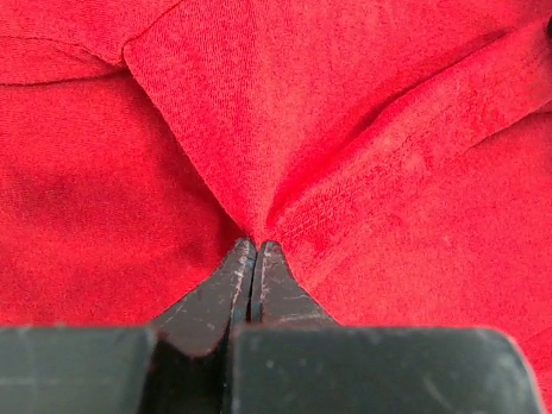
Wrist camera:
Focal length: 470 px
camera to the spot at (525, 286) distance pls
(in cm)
23.0 cm
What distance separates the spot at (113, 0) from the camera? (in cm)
15.2 cm
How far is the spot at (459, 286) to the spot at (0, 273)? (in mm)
193 mm
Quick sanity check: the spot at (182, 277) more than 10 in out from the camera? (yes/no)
No
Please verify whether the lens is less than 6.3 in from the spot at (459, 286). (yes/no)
No
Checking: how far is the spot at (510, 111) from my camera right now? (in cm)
19.8 cm
